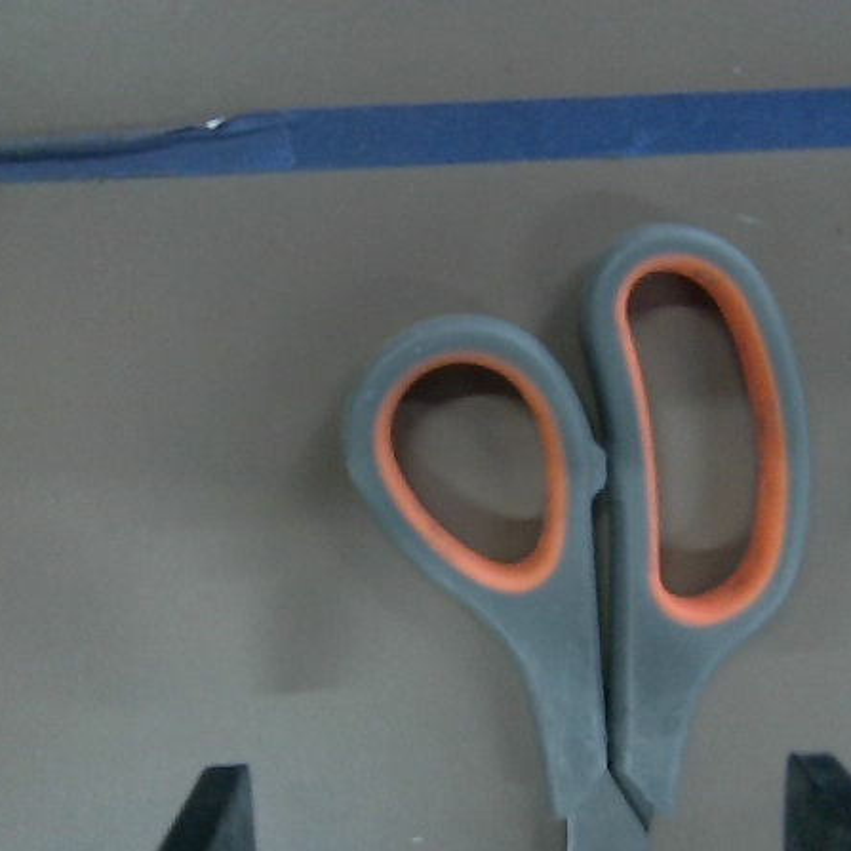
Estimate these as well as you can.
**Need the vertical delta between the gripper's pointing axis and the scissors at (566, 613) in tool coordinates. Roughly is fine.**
Up 3cm.

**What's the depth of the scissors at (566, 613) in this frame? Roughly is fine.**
Roughly 15cm.

